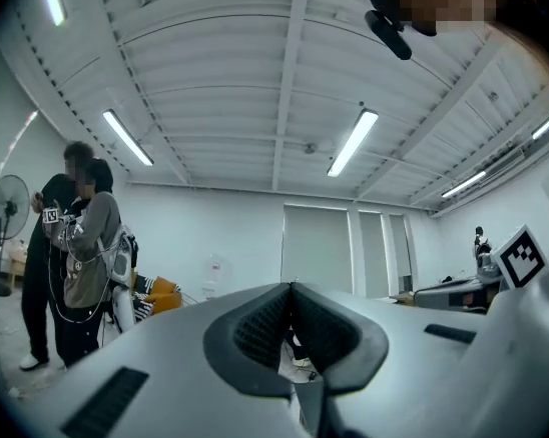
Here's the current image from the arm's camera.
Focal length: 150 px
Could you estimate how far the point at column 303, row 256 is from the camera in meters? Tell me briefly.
Looks like 3.37 meters.
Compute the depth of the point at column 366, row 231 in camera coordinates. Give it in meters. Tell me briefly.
3.54 meters from the camera.
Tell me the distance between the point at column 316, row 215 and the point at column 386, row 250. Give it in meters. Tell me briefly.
I'd say 2.18 meters.
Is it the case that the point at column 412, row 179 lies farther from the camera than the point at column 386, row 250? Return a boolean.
False
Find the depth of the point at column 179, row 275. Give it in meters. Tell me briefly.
Maybe 3.15 meters.
